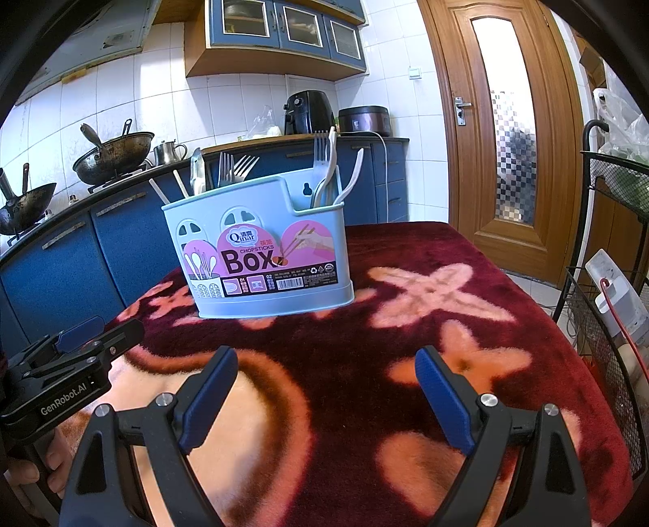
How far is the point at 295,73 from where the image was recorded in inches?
45.06

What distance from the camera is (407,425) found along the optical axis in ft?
0.398

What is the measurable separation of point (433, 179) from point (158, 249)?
58.22 inches

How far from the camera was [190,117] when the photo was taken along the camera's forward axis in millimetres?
881

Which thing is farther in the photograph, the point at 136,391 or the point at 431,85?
the point at 431,85

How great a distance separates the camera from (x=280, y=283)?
244mm

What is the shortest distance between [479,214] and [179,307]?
5.015 feet

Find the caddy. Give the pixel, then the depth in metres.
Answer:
[260,247], 0.224 metres

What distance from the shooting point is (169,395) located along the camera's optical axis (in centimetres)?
6.8

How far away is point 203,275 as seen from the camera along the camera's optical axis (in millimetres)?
244

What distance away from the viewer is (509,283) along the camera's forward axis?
23.7 cm

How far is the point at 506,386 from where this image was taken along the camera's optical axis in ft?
0.405

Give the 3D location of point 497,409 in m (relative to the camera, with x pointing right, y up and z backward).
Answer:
(0.058, -0.043, -0.060)

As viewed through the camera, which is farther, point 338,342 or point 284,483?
point 338,342

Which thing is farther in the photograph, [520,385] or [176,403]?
[520,385]

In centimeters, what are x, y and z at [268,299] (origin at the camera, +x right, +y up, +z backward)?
(-5.8, -1.9, -25.2)

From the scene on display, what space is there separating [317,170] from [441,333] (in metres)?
0.199

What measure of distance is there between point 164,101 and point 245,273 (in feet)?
3.942
